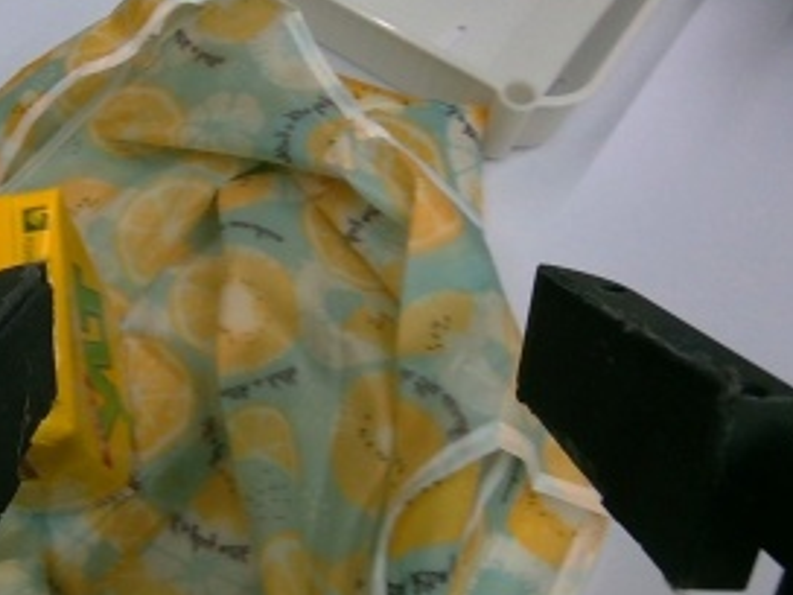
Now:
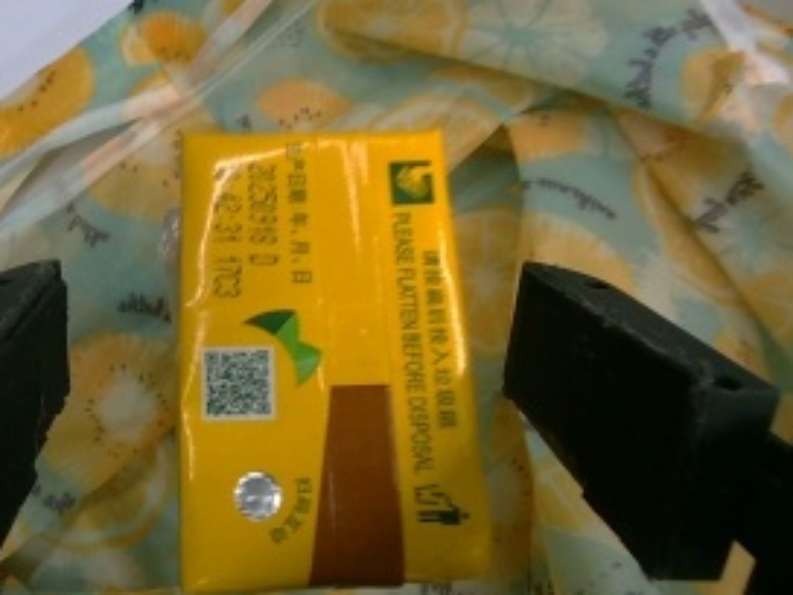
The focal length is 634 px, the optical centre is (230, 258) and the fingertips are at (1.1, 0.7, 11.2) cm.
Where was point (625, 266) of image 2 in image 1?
[285, 272]
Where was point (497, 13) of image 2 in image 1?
[203, 112]
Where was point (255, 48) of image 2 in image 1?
[40, 158]
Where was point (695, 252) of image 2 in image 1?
[351, 258]
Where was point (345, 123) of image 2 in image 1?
[113, 204]
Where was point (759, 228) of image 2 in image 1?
[384, 235]
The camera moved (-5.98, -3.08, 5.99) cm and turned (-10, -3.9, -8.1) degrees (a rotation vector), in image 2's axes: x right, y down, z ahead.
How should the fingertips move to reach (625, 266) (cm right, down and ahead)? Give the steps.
Match in image 1: (285, 272)
Lens distortion: small
Corrected for the turn = (285, 272) rotated by (10, 3.9, 8.1) degrees = (335, 171)
Parallax in x = 335 - 625 = -290 px
Pixels from centre = 335 - 230 = 105 px
Depth = (focal length * move right - pixels from centre * move ahead) / parallax = (634 * (-5.98) - 105 * 5.99) / (-290) = (-3791.32 - 628.95) / (-290) = -4420.27 / (-290) = 15.2 cm
Right of the camera = (x - centre x) * depth / focal length = (625 - 230) * 15.2 / 634 = 9.5 cm
Down from the camera = (y - centre y) * depth / focal length = (266 - 258) * 15.2 / 634 = 0.2 cm
Offset = (right, down, depth) - fingertips = (9.5, 0.2, 15.2) - (1.1, 0.7, 11.2) = (8.4, -0.5, 4.0) cm
Between the fingers? no
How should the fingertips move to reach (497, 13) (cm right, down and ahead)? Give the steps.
Match in image 1: (203, 112)
Lens distortion: small
Corrected for the turn = (203, 112) rotated by (10, 3.9, 8.1) degrees = (276, -10)
Parallax in x = 276 - 497 = -221 px
Pixels from centre = 276 - 230 = 46 px
Depth = (focal length * move right - pixels from centre * move ahead) / parallax = (634 * (-5.98) - 46 * 5.99) / (-221) = (-3791.32 - 275.54) / (-221) = -4066.86 / (-221) = 18.4 cm
Right of the camera = (x - centre x) * depth / focal length = (497 - 230) * 18.4 / 634 = 7.7 cm
Down from the camera = (y - centre y) * depth / focal length = (13 - 258) * 18.4 / 634 = -7.1 cm
Offset = (right, down, depth) - fingertips = (7.7, -7.1, 18.4) - (1.1, 0.7, 11.2) = (6.6, -7.8, 7.2) cm
Between the fingers? no
